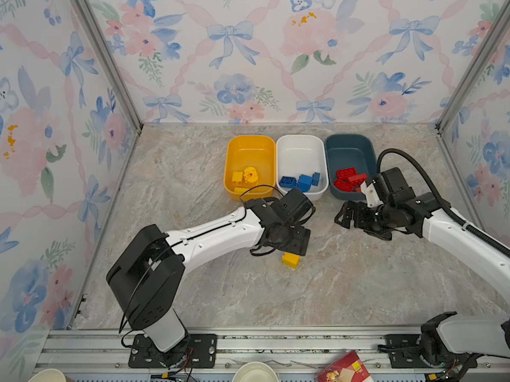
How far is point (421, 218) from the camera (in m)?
0.584
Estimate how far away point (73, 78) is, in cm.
87.6
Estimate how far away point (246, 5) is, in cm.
92.2
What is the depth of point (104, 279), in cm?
86.8
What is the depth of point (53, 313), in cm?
79.3
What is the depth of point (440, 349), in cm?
65.7
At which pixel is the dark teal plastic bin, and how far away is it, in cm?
(356, 151), 113.4 cm
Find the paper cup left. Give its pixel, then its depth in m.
(47, 381), 0.647 m
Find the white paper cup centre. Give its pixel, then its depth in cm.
(258, 379), 72.7 cm
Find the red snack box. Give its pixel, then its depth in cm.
(348, 375), 69.5 cm
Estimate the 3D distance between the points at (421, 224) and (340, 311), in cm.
36.8
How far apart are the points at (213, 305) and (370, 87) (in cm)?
87.7
